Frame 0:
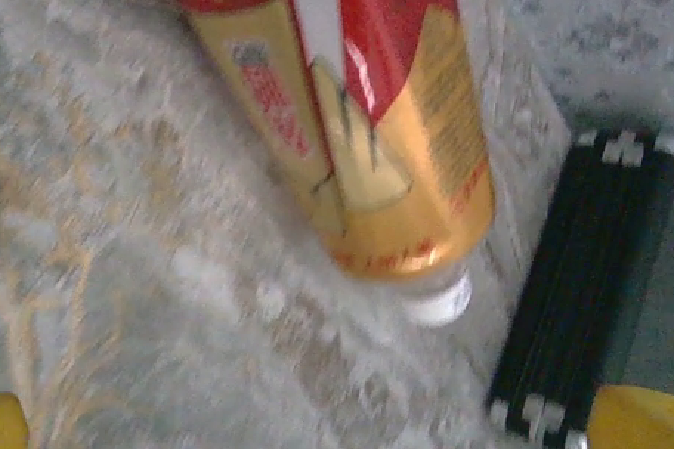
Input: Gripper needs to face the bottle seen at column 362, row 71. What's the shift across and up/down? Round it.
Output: right: 1 cm; up: 4 cm
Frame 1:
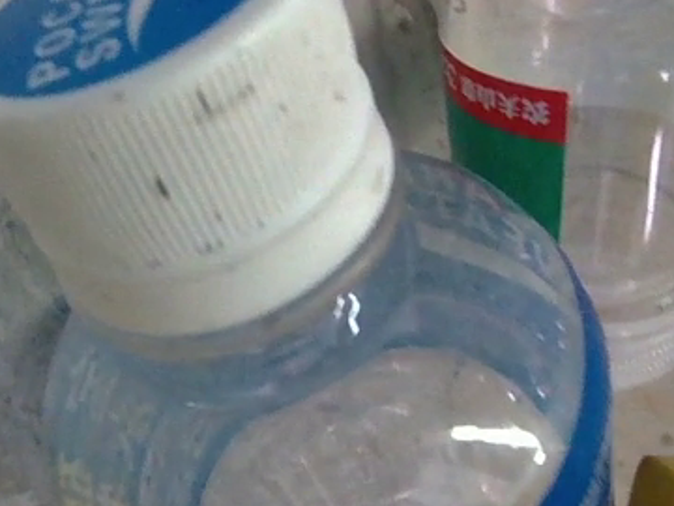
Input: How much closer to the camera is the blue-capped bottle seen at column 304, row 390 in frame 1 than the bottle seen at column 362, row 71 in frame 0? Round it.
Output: 8 cm
